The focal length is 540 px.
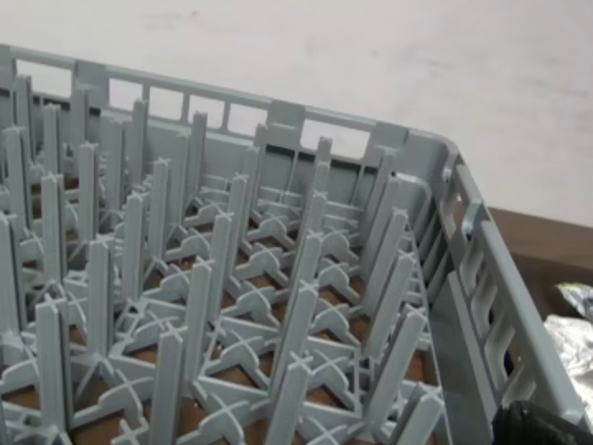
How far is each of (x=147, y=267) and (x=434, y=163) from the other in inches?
10.47

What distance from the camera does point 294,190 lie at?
0.51 metres

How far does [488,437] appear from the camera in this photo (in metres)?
0.26

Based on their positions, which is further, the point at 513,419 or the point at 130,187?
the point at 130,187

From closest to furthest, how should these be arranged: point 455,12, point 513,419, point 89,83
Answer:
1. point 513,419
2. point 89,83
3. point 455,12

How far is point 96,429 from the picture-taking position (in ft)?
0.85

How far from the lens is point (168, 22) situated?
553mm

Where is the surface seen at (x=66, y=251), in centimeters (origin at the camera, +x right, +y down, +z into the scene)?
(-16.6, 2.1, 37.0)

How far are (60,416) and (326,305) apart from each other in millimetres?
191

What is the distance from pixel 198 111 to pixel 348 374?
0.991ft

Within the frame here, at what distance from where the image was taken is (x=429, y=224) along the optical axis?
45.2 centimetres

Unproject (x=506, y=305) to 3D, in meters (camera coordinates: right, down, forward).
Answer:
(0.105, 0.042, 0.282)

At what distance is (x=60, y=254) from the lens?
0.33m

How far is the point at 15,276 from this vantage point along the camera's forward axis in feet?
0.88

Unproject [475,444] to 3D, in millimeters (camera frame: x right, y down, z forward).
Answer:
(88, 111, 273)

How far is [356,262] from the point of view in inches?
17.73

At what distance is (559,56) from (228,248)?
16.56 inches

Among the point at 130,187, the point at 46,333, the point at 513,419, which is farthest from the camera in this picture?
the point at 130,187

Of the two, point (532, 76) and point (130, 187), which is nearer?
point (130, 187)

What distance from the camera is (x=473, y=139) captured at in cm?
60.1

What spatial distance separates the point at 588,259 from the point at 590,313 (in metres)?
0.17

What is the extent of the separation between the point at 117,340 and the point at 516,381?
0.21m
